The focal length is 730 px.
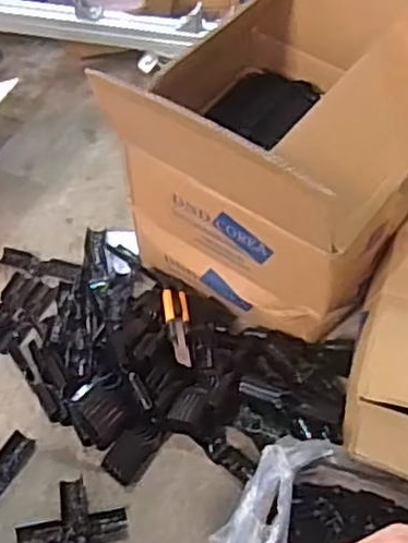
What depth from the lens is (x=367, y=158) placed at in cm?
81.7

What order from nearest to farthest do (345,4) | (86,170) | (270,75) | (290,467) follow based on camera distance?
(290,467) < (345,4) < (270,75) < (86,170)

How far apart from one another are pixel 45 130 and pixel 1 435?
1.999 feet

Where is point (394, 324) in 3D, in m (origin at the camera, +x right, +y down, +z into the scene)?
(0.224, 0.063, 0.858)

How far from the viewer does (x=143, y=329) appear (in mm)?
966

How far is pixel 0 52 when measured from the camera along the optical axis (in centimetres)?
144.6

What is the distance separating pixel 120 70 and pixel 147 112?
63.3 cm

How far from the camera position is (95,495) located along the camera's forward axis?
877 millimetres

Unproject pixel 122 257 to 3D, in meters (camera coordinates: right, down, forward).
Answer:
(-0.123, -0.020, 1.107)

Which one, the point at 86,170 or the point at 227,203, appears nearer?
the point at 227,203

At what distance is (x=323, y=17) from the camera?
0.916 m

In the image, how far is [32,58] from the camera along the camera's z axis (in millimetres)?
1438

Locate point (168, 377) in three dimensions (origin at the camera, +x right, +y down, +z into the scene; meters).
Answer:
(-0.044, 0.132, 0.897)

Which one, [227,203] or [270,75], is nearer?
[227,203]

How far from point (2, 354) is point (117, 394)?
0.201 metres

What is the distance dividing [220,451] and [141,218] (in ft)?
1.100

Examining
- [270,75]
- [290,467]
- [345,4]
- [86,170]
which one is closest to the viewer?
[290,467]

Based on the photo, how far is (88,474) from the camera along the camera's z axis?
891 mm

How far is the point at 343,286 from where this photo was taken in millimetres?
870

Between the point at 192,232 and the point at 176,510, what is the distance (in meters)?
0.343

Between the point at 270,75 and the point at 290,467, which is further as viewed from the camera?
the point at 270,75

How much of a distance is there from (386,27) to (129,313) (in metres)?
0.485

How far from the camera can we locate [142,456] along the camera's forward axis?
2.947ft
